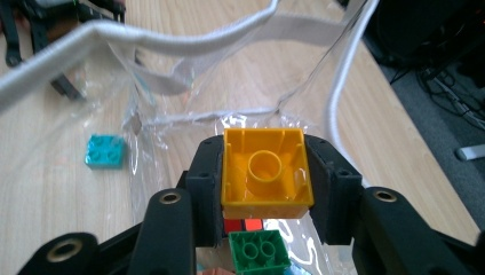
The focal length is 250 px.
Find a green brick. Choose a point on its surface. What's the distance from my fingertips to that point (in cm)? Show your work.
Where the fingertips would meet: pixel (261, 152), depth ≈ 11.2 cm
Green brick: pixel (260, 251), depth ≈ 19.9 cm
Forward = object depth - fingertip depth = 19.9 - 11.2 = 8.7 cm
Right of the fingertips ≈ 0.6 cm
Down from the fingertips ≈ 8.5 cm
Distance = sqrt(forward^2 + right^2 + down^2) = sqrt(8.7^2 + 0.6^2 + 8.5^2) = 12.2 cm
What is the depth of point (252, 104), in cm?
34.6
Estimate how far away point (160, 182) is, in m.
0.270
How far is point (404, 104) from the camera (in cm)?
141.0
